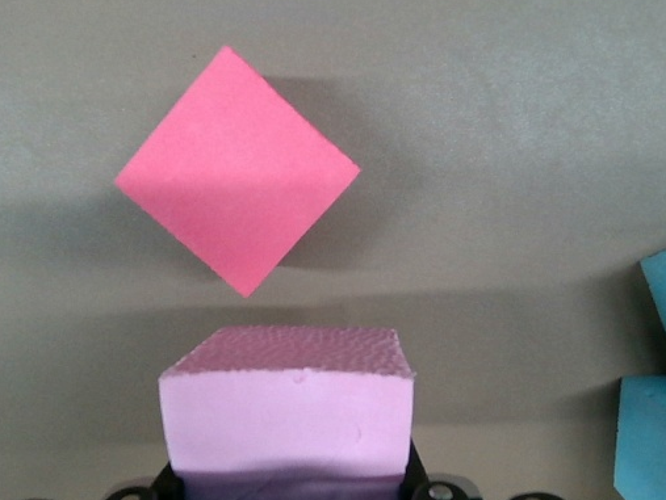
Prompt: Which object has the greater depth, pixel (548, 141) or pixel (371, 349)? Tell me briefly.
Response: Of pixel (548, 141) and pixel (371, 349), the one sitting further away is pixel (548, 141).

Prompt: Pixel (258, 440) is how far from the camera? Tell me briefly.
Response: From the viewpoint of this photo, pixel (258, 440) is 11.7 cm away.

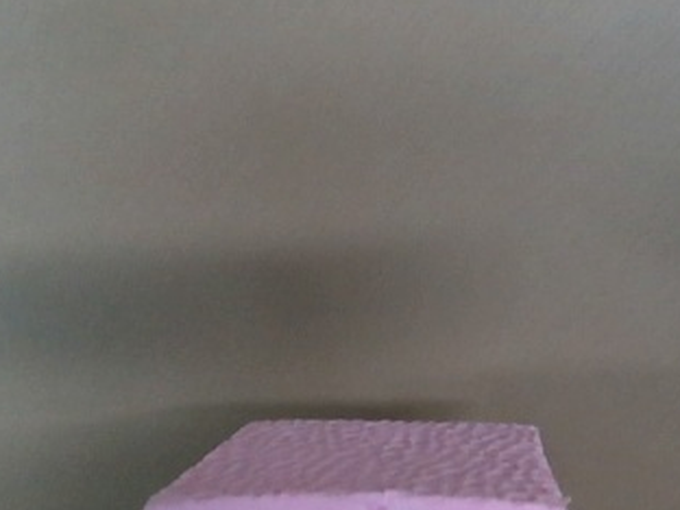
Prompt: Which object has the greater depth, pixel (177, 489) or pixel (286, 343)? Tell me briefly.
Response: Of pixel (177, 489) and pixel (286, 343), the one sitting further away is pixel (286, 343).

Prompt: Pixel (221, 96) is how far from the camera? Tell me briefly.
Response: From the viewpoint of this photo, pixel (221, 96) is 22.4 cm away.

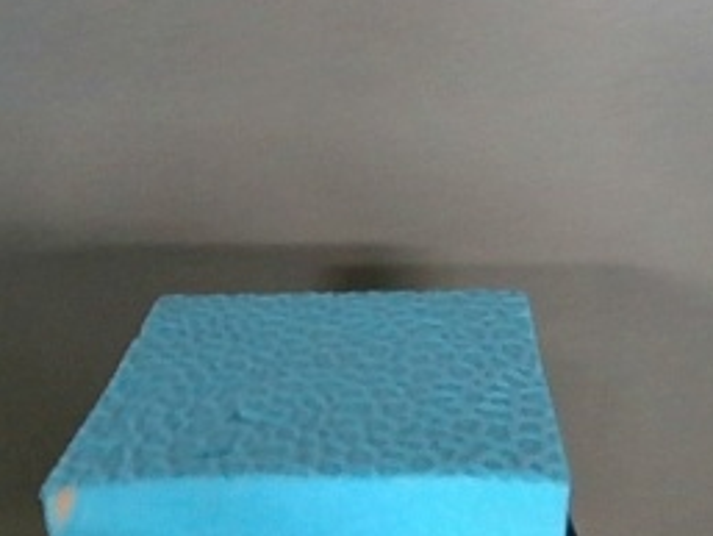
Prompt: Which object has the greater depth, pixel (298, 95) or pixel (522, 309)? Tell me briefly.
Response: Of pixel (298, 95) and pixel (522, 309), the one sitting further away is pixel (298, 95).

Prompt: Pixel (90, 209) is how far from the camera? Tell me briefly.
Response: From the viewpoint of this photo, pixel (90, 209) is 21.6 cm away.

